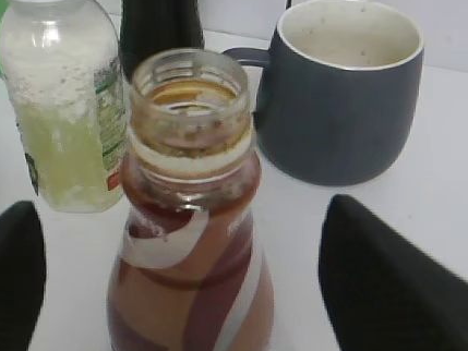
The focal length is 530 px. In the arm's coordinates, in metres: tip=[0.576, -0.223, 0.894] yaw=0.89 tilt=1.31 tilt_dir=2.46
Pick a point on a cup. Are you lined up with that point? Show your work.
Cup: pixel (337, 96)
Where the gripper would land if it went straight down: (187, 344)
Error right in the picture ≈ 0.077 m
Error up in the picture ≈ 0.134 m
Picture right, in the arm's axes = (cos(yaw), sin(yaw)) = (cos(0.89), sin(0.89)) = (0.629, 0.777)
Picture up, in the arm's axes = (-sin(yaw), cos(yaw)) = (-0.777, 0.629)
Move = error right × picture right + error up × picture up = 0.077 × (0.629, 0.777) + 0.134 × (-0.777, 0.629) = (-0.056, 0.144) m
Target = tip + move = (0.576, -0.223) + (-0.056, 0.144) = (0.520, -0.079) m
Distance to move = √((-0.056)² + 0.144²) = 0.155 m
Lined up (within 0.02 m)? 0.155 ≥ 0.02, so no
